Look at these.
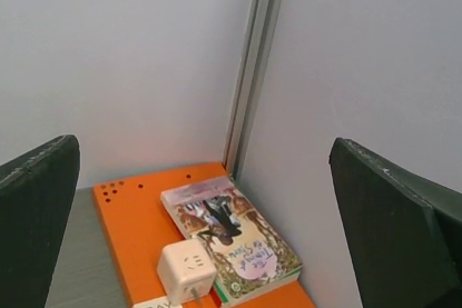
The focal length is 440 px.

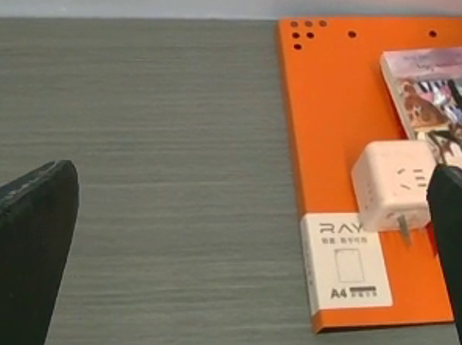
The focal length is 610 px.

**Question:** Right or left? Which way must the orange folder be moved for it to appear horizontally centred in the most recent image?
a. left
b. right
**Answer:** a.

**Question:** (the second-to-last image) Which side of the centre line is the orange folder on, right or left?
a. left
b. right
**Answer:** a.

